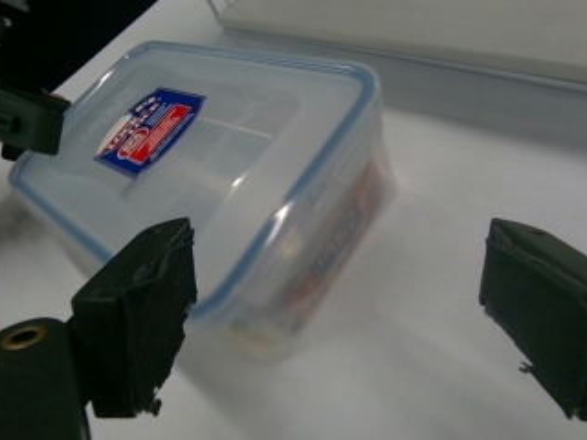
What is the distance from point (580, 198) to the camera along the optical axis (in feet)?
0.536

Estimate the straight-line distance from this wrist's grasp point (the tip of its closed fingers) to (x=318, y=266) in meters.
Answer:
0.065

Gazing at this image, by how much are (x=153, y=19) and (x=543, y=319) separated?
50.6cm

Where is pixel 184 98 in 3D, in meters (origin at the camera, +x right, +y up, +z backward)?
(-0.054, 0.060, -0.198)

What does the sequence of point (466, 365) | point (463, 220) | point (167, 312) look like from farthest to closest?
point (463, 220) → point (466, 365) → point (167, 312)

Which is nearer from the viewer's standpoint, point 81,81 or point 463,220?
point 463,220

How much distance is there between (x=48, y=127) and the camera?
213mm

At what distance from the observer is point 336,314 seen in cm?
18.1

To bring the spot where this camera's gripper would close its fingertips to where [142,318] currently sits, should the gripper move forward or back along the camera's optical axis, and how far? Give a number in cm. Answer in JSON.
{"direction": "back", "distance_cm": 4.3}

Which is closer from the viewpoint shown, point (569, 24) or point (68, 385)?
point (68, 385)

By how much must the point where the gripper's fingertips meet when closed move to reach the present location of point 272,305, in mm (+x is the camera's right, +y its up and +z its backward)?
(-20, -27, -46)

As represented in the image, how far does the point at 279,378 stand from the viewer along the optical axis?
0.175 metres

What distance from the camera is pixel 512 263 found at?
0.080 meters

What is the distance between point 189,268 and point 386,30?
23.6 cm

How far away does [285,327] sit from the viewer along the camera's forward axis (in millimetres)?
178

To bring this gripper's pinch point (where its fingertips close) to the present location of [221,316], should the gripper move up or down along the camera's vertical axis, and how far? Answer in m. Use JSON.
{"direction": "down", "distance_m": 0.026}

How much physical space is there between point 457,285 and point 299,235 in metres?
0.072

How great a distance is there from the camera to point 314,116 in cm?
15.8

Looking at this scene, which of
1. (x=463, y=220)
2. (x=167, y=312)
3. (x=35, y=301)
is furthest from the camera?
(x=35, y=301)

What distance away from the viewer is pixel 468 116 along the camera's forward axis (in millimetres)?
210

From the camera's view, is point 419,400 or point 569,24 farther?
point 569,24

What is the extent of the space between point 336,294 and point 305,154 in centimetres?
7.1

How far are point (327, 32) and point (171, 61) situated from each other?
0.125 meters

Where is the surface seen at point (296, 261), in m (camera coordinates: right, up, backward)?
(0.001, -0.016, -0.155)

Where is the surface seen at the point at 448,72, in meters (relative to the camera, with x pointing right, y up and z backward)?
(0.092, 0.087, -0.233)

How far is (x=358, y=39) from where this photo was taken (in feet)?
0.895

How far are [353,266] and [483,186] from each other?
72mm
